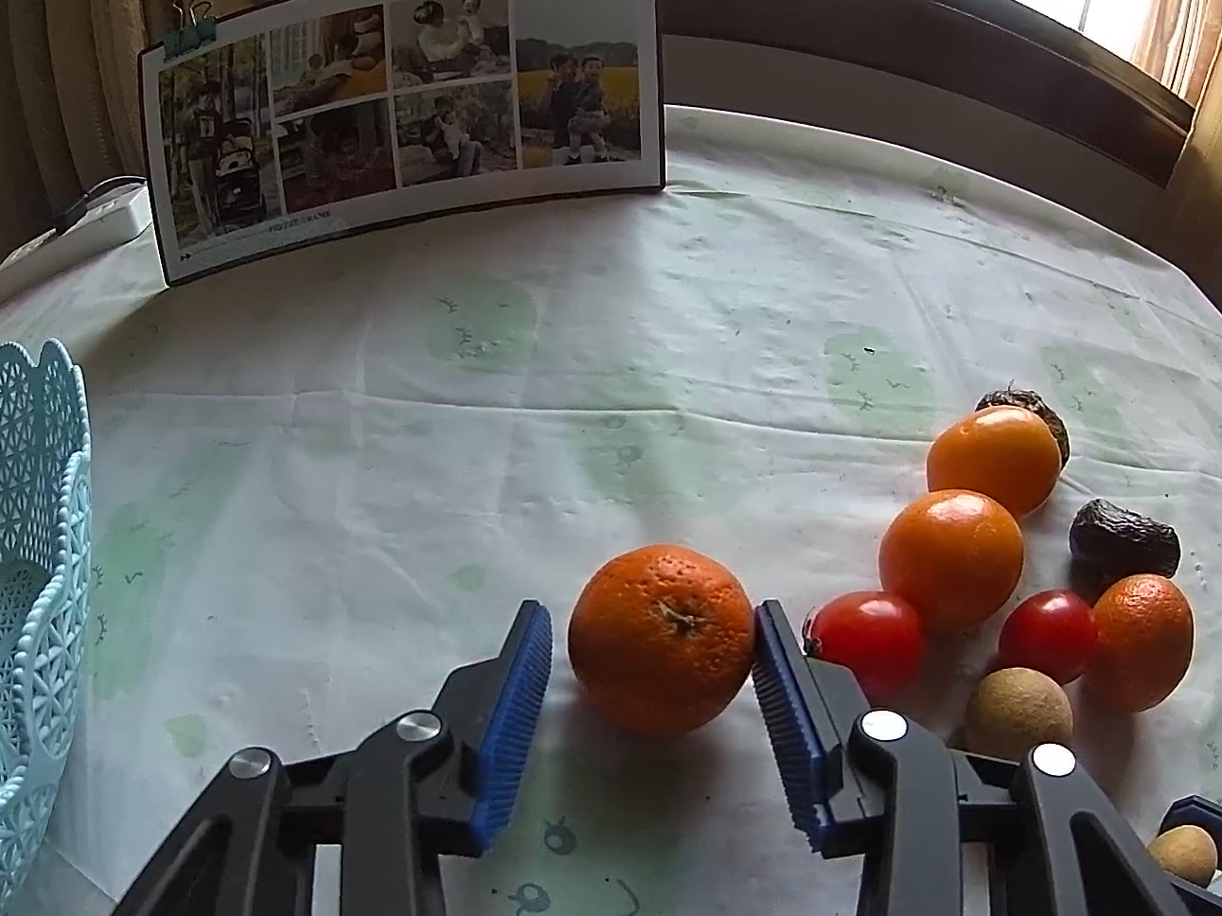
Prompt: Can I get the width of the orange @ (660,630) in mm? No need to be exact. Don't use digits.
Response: thirty-six millimetres

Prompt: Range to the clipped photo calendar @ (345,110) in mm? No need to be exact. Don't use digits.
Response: two hundred twenty-six millimetres

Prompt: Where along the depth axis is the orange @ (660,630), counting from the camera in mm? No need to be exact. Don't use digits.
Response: one hundred three millimetres

